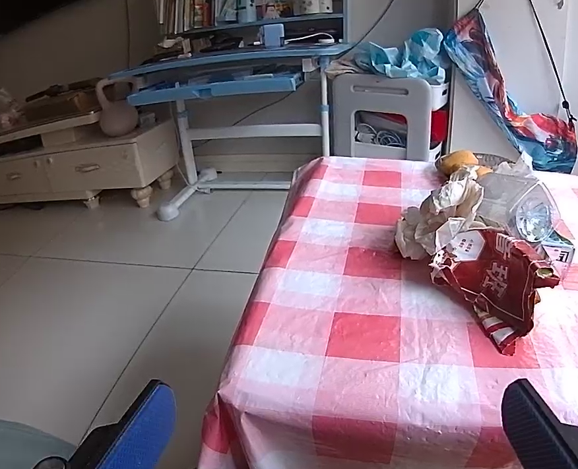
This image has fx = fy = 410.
Input: How far does the camera sit from the checked bench @ [404, 369]?
1) 50 centimeters
2) 91 centimeters
3) 27 centimeters
Output: 3
Input: Okay, pixel [289, 435] versus pixel [182, 273]: which one's closer to the camera?
1) pixel [289, 435]
2) pixel [182, 273]
Output: 1
Input: Could you check which is nearer to the camera, pixel [156, 301] or pixel [560, 248]?
1) pixel [156, 301]
2) pixel [560, 248]
Output: 2
